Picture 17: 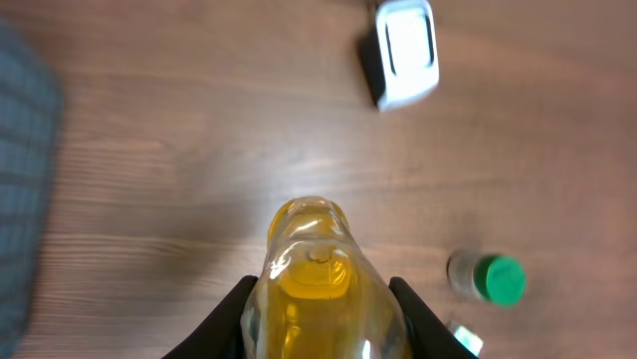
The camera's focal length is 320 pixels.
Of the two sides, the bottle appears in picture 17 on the right.
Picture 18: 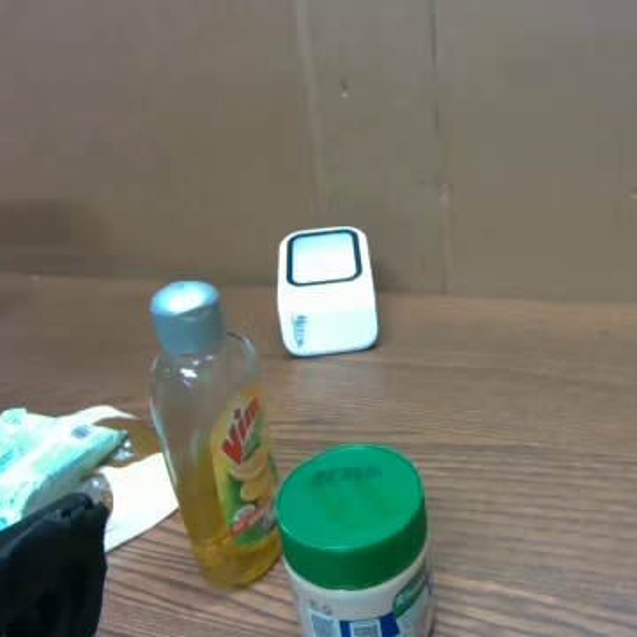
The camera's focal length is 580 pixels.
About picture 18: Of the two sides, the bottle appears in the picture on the left.
